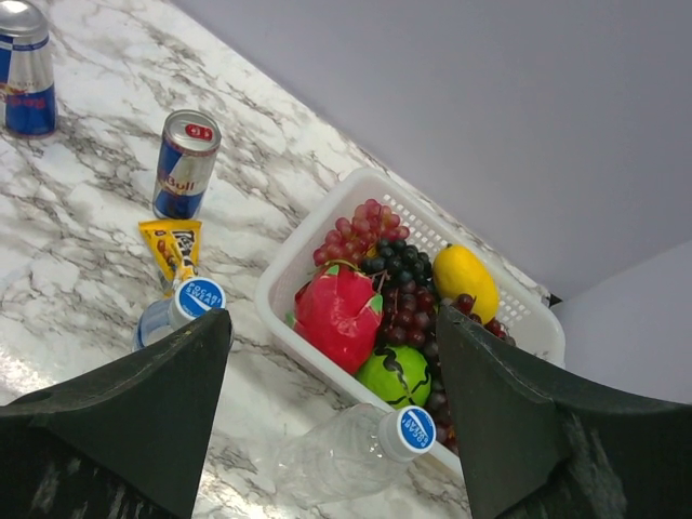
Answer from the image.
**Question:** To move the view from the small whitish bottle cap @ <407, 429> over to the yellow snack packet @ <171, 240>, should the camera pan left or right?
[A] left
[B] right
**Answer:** A

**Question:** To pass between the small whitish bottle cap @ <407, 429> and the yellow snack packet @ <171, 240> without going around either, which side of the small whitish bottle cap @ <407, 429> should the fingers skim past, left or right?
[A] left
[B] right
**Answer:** A

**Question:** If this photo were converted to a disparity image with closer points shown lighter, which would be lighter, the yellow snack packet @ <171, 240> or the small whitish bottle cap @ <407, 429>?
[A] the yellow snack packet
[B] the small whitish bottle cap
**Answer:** B

